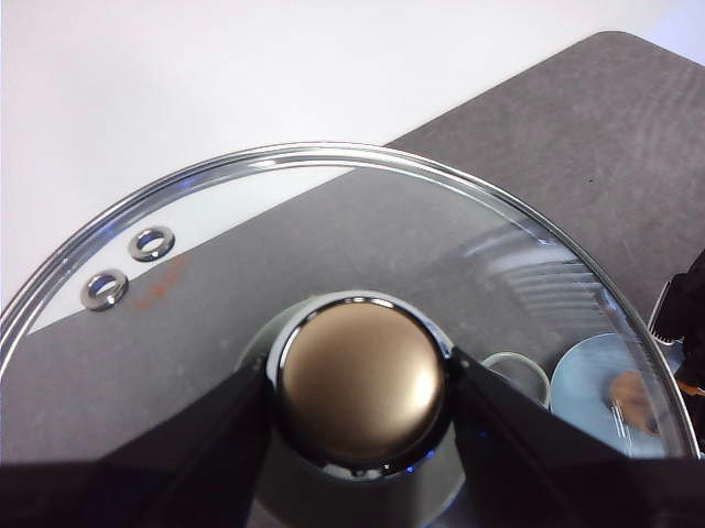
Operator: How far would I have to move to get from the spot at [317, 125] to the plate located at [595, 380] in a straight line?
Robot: 535 millimeters.
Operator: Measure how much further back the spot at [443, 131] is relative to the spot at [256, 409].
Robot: 797 millimeters.
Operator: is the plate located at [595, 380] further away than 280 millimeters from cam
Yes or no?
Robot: Yes.
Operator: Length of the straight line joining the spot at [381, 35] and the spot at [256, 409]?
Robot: 751 millimeters.
